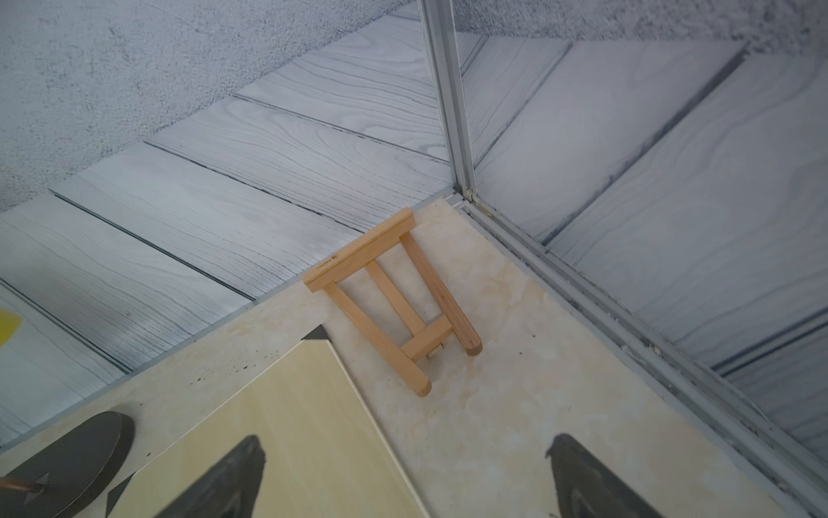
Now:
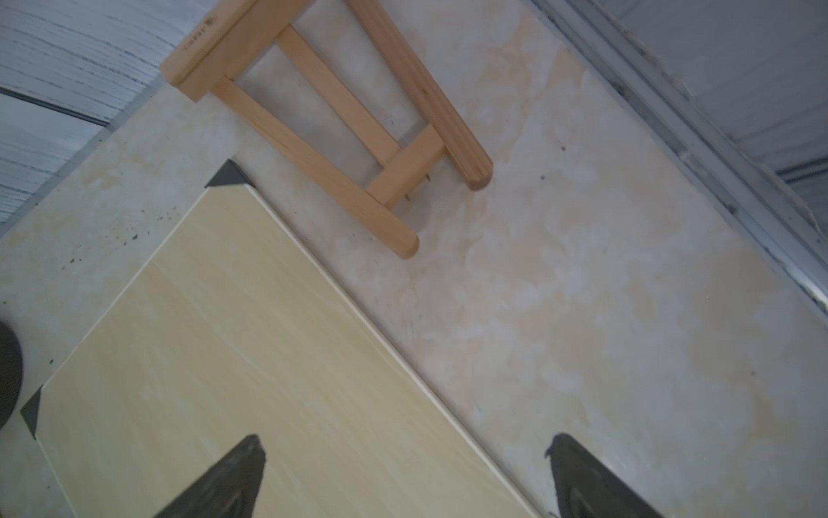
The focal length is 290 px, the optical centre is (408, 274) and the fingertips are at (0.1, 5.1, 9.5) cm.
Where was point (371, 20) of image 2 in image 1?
[417, 260]
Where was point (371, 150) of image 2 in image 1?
[409, 327]
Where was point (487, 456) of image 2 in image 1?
out of view
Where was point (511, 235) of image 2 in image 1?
[499, 391]
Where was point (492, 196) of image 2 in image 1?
[486, 362]
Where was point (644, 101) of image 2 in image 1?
[591, 312]
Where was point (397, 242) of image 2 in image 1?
[415, 383]
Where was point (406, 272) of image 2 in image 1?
[421, 410]
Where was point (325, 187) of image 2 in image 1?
[376, 344]
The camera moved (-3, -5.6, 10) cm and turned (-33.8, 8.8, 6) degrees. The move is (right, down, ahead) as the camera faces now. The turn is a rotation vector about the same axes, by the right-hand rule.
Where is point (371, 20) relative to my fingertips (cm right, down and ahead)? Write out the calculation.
Match in image 1: (417, 260)
Lens distortion: small, but non-square pixels can throw off triangulation
Depth by eye ≈ 22.1 cm
Right of the camera ≈ -2.8 cm
Down from the camera ≈ -18.2 cm
From the fingertips = (right, down, depth) - fingertips = (-2.8, -18.2, 22.1) - (0.1, 5.1, 9.5) = (-2.9, -23.3, 12.6) cm
Between the fingers? no
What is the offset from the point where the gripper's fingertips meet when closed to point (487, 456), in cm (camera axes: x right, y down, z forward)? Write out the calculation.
Match in image 1: out of view, so can't triangulate
Depth by eye ≈ 19.7 cm
Right of the camera ≈ 5.4 cm
Down from the camera ≈ 11.5 cm
From the fingertips = (right, down, depth) - fingertips = (5.4, 11.5, 19.7) - (0.1, 5.1, 9.5) = (5.3, 6.4, 10.2) cm
Between the fingers? no
